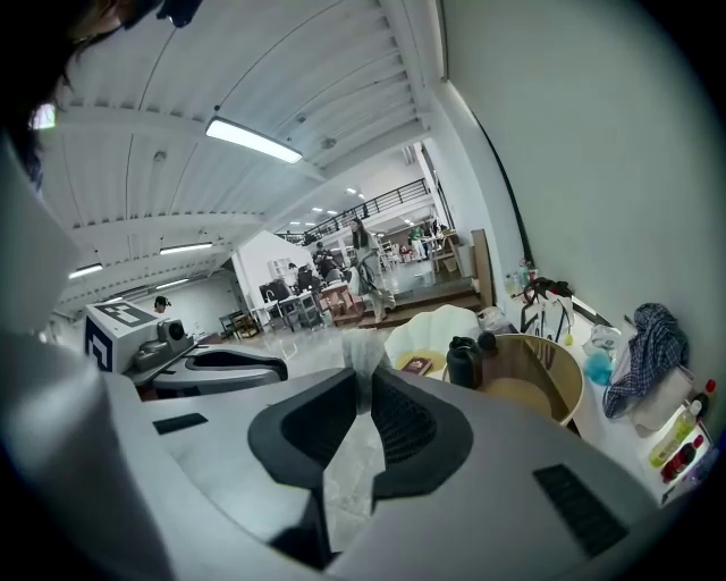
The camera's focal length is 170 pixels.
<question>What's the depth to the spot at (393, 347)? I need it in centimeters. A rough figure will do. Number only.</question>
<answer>143</answer>
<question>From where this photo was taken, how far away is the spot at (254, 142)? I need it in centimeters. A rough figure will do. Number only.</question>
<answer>125</answer>
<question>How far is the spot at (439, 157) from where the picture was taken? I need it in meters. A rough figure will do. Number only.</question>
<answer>2.24</answer>
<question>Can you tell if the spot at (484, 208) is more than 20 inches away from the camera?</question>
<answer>yep</answer>
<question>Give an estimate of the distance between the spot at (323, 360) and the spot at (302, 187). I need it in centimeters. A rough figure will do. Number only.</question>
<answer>305</answer>
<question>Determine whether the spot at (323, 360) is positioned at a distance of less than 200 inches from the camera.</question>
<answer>yep</answer>
